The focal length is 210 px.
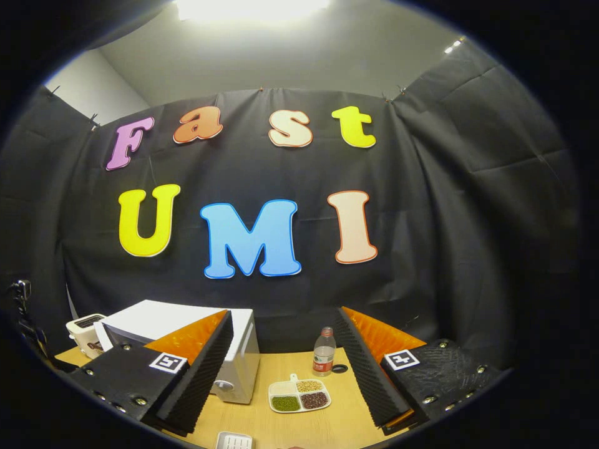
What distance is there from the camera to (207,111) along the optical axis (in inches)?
27.46

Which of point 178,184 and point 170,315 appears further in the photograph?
point 178,184

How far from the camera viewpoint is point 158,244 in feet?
1.92

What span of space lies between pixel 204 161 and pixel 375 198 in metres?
0.69

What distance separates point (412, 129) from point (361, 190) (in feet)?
1.58

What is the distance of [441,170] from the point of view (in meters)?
0.64

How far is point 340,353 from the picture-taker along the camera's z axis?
1.903ft

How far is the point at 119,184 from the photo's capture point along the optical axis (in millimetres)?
578

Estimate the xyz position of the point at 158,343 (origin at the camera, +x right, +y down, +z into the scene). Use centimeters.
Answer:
(-7.6, 7.5, 7.0)

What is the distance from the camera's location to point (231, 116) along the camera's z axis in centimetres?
71.4

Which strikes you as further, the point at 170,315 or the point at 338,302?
the point at 338,302

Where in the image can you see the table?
(317,423)

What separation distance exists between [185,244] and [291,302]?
17.58 inches

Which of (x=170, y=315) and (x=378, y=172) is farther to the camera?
(x=378, y=172)

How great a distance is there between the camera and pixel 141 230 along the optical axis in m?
0.58

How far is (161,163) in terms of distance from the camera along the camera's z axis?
0.63 meters

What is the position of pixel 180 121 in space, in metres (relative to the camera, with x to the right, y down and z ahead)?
(-0.526, -0.541, 0.670)

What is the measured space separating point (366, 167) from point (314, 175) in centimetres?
23.7
